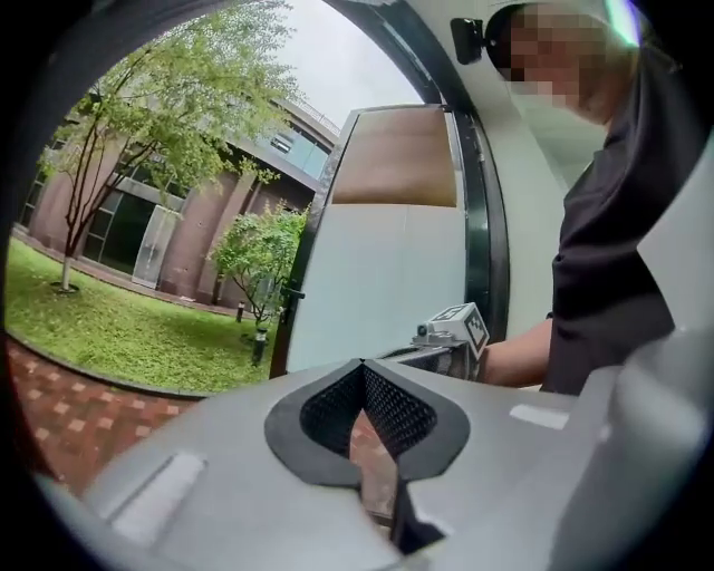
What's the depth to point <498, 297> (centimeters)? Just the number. 47.5
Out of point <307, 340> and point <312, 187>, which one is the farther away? point <312, 187>
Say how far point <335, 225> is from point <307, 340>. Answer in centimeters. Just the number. 51.4
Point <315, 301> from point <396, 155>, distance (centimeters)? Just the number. 79.6
